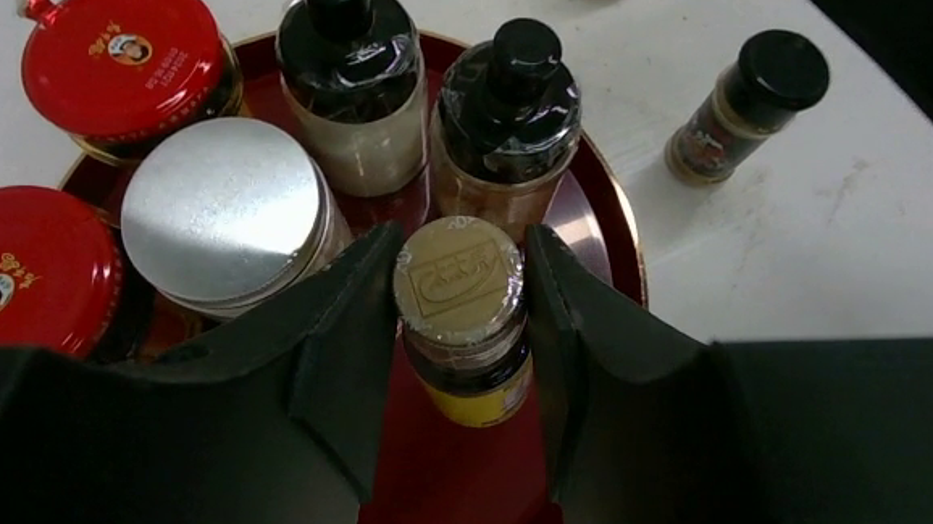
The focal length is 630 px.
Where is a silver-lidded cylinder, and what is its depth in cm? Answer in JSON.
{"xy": [223, 212], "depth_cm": 18.2}
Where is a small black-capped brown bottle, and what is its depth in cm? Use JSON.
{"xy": [749, 103], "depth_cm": 28.0}
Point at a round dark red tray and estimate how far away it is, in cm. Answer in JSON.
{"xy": [604, 229], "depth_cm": 34.0}
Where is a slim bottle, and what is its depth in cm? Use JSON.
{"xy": [470, 386], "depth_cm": 14.1}
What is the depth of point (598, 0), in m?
0.410
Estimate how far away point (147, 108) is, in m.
0.209
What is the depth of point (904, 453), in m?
0.029
